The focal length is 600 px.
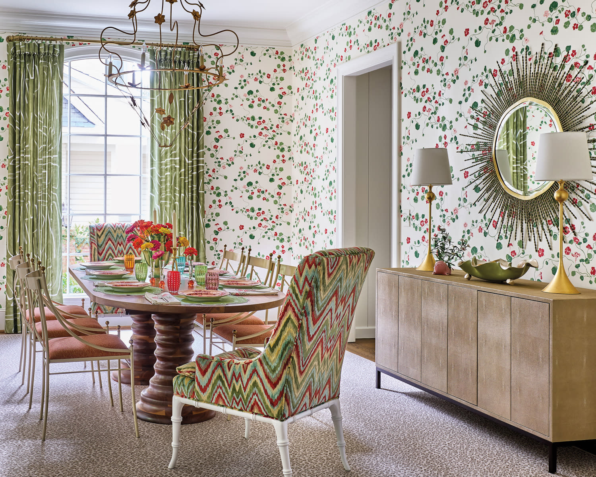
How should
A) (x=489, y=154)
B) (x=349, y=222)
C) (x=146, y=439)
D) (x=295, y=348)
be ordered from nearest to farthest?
(x=295, y=348)
(x=146, y=439)
(x=489, y=154)
(x=349, y=222)

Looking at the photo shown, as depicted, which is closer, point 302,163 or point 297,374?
point 297,374

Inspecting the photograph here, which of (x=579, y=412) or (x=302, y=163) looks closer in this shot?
(x=579, y=412)

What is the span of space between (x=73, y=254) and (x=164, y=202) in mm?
1081

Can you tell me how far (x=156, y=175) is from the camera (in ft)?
19.9

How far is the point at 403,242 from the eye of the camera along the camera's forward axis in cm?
459

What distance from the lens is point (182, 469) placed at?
2721 mm

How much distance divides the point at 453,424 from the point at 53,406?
2376 millimetres

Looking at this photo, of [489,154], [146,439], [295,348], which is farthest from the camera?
[489,154]

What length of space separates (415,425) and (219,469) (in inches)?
47.1

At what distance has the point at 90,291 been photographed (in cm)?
324

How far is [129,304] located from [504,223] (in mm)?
2176

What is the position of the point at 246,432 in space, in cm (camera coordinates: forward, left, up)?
(312, 27, -101)

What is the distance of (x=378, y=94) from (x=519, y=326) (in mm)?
3272

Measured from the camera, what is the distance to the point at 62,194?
19.8ft

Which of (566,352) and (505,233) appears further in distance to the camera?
(505,233)

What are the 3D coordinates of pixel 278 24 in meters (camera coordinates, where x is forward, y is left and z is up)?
(6.16, 0.20, 2.21)

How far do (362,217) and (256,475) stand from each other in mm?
3246

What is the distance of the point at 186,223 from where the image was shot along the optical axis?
244 inches

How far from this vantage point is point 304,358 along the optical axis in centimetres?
241

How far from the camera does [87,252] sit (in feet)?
20.3

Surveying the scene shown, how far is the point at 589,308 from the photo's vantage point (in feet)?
8.83

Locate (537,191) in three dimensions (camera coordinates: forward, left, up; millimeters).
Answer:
(3270, -1312, 256)
